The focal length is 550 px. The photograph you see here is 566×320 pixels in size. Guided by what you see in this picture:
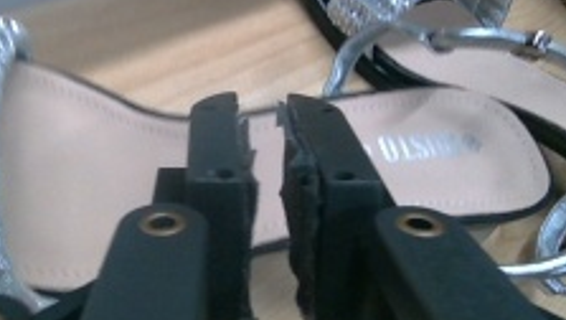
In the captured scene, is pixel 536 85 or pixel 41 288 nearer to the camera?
pixel 41 288

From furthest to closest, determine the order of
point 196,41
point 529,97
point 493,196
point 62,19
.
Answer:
point 529,97, point 196,41, point 62,19, point 493,196

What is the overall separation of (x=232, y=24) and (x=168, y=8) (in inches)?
1.18

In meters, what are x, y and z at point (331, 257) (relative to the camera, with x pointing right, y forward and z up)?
(0.007, 0.083, -0.014)

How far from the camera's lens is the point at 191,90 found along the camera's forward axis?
21.9 cm

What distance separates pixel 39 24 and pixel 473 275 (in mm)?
193

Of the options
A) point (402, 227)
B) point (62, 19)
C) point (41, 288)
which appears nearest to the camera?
point (402, 227)

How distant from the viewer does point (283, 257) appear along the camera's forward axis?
19.3 cm

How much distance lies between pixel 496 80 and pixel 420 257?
217 millimetres

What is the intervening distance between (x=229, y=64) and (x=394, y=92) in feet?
0.239

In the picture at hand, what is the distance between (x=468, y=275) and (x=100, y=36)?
7.35 inches

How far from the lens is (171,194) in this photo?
0.088 meters

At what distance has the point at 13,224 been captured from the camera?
0.149 m

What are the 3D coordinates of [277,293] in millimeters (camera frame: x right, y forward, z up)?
(-2, 185, -44)

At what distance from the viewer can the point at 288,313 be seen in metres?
0.183

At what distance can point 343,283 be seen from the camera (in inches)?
3.31

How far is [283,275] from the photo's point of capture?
189 mm

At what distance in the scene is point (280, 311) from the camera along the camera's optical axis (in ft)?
0.597

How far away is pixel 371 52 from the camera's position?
258mm

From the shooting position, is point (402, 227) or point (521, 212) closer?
point (402, 227)

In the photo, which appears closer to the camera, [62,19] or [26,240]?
[26,240]

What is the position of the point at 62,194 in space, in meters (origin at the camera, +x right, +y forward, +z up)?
(-0.067, 0.160, -0.010)
